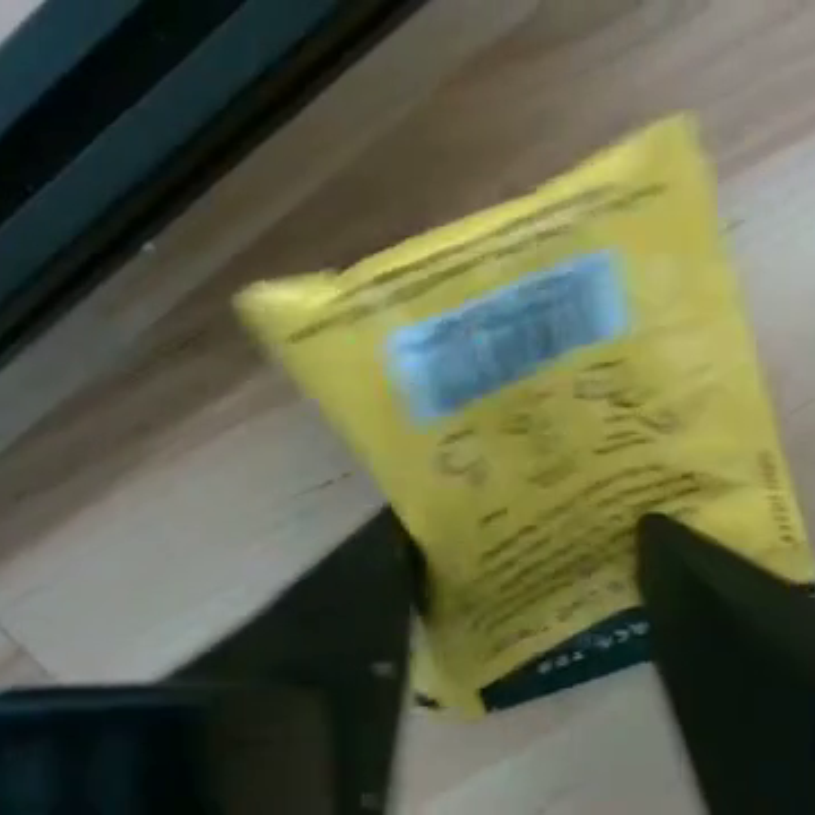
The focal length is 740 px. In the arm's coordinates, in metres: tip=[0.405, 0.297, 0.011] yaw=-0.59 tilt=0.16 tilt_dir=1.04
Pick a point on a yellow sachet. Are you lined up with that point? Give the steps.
Yellow sachet: at (530, 397)
Going straight down, the gripper lands at: (538, 542)
Gap right in the image ~ -0.003 m
Gap up in the image ~ 0.026 m
Image right, in the arm's axes = (cos(yaw), sin(yaw)) = (cos(-0.59), sin(-0.59)) = (0.831, -0.556)
Image up, in the arm's axes = (-sin(yaw), cos(yaw)) = (0.556, 0.831)
Move = gap right * image right + gap up * image up = -0.003 * (0.831, -0.556) + 0.026 * (0.556, 0.831) = (0.012, 0.023) m
Target = tip + move = (0.405, 0.297) + (0.012, 0.023) = (0.417, 0.320) m
Distance to move = sqrt(0.012**2 + 0.023**2) = 0.026 m
Lined up (within 0.02 m)? 0.026 >= 0.02, so no
